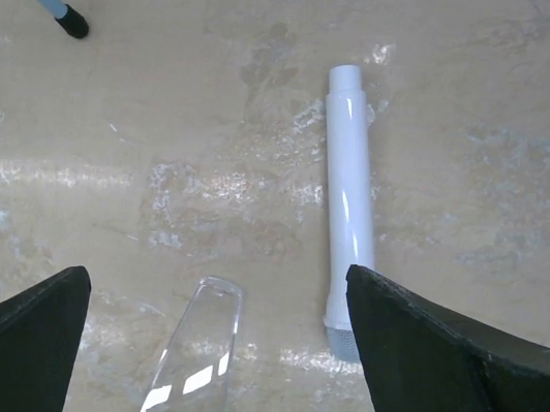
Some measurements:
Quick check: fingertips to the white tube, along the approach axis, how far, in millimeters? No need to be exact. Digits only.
176
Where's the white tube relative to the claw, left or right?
right
